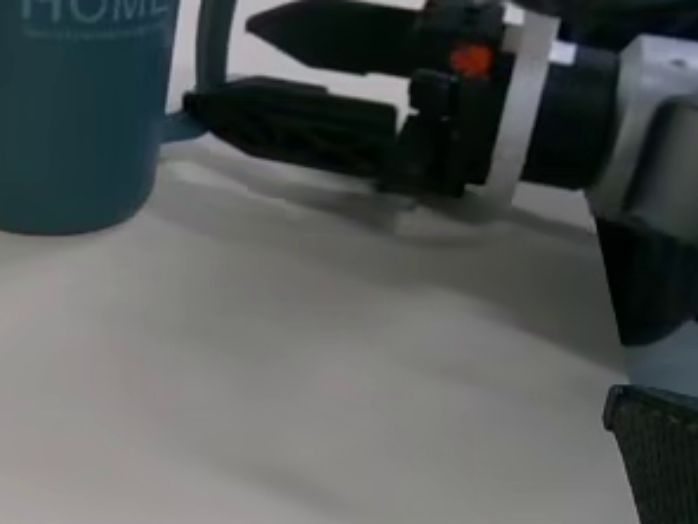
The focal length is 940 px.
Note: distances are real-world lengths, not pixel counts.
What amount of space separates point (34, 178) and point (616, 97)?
0.626ft

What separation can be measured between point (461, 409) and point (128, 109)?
0.422ft

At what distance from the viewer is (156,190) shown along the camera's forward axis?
320mm

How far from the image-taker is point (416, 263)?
32.0 centimetres

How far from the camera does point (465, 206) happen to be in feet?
1.186

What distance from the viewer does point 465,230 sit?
0.347 meters

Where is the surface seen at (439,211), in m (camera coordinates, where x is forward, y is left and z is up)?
(0.355, -0.032, 0.018)

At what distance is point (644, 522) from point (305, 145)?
0.246 meters

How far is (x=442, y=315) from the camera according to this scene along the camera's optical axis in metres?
0.296

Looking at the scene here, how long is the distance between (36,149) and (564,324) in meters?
0.173

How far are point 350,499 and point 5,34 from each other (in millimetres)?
149

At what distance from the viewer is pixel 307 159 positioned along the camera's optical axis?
33.0 centimetres

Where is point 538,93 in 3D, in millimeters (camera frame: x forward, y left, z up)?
(315, -59, 53)

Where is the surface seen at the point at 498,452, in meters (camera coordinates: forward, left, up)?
(0.247, -0.039, -0.050)

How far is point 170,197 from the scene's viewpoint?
31.9 centimetres

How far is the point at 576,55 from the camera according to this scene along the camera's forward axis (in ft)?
1.091

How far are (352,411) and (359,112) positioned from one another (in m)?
0.117

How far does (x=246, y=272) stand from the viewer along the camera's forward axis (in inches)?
11.43
